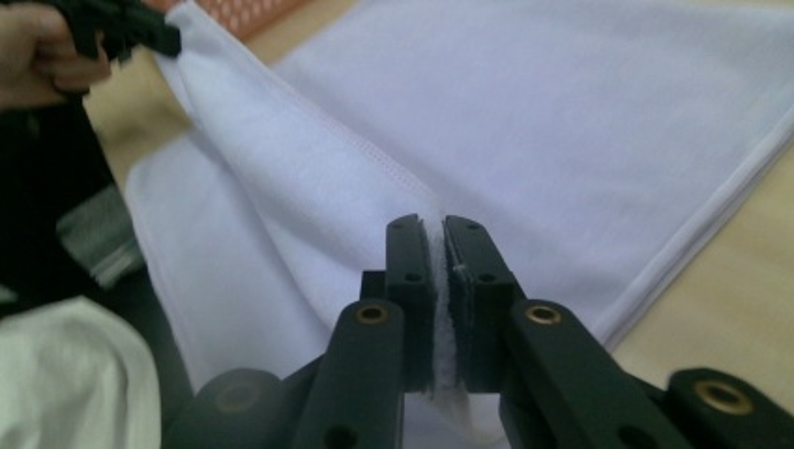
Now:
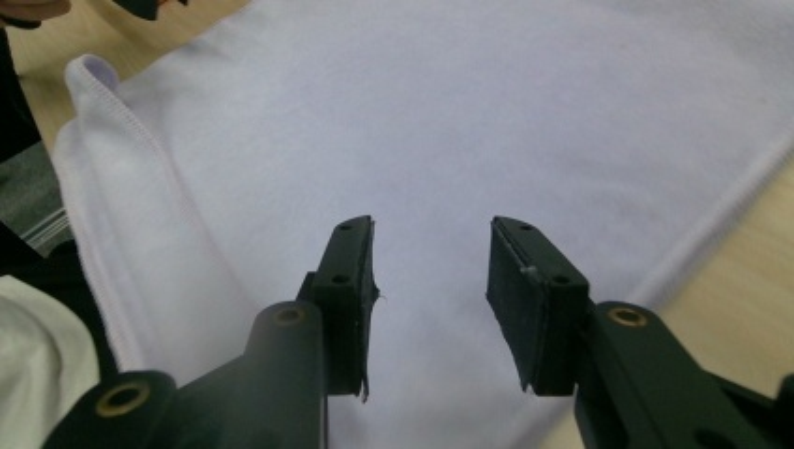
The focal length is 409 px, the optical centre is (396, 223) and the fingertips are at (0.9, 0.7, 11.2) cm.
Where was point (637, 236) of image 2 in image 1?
[637, 228]
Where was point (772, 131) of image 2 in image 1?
[761, 128]
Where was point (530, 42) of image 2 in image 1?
[537, 67]
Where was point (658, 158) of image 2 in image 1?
[655, 159]
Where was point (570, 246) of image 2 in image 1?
[576, 240]
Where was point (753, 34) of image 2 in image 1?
[742, 46]
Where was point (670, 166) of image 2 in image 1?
[667, 165]
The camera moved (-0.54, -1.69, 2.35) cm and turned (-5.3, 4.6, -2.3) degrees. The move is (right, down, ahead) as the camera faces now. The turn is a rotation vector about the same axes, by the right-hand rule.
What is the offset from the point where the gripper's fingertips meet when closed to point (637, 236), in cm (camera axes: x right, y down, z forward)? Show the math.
In image 1: (637, 228)
Lens distortion: small
Corrected for the turn = (637, 228) rotated by (5.3, -4.6, 2.3) degrees = (595, 199)
Parallax in x = 595 - 637 = -42 px
Pixels from centre = 595 - 396 = 199 px
Depth = (focal length · move right - pixels from centre · move ahead) / parallax = (409 · (-0.54) - 199 · 2.35) / (-42) = (-220.86 - 467.65) / (-42) = -688.51 / (-42) = 16.4 cm
Right of the camera = (x - centre x) · depth / focal length = (637 - 396) · 16.4 / 409 = 9.7 cm
Down from the camera = (y - centre y) · depth / focal length = (236 - 223) · 16.4 / 409 = 0.5 cm
Offset = (right, down, depth) - fingertips = (9.7, 0.5, 16.4) - (0.9, 0.7, 11.2) = (8.8, -0.2, 5.2) cm
Between the fingers? no
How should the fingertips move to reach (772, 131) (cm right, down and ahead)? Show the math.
In image 1: (761, 128)
Lens distortion: small
Corrected for the turn = (761, 128) rotated by (5.3, -4.6, 2.3) degrees = (717, 108)
Parallax in x = 717 - 772 = -55 px
Pixels from centre = 717 - 396 = 321 px
Depth = (focal length · move right - pixels from centre · move ahead) / parallax = (409 · (-0.54) - 321 · 2.35) / (-55) = (-220.86 - 754.35) / (-55) = -975.21 / (-55) = 17.7 cm
Right of the camera ≈ 16.5 cm
Down from the camera ≈ -4.0 cm
Offset = (right, down, depth) - fingertips = (16.5, -4.0, 17.7) - (0.9, 0.7, 11.2) = (15.6, -4.7, 6.5) cm
Between the fingers? no
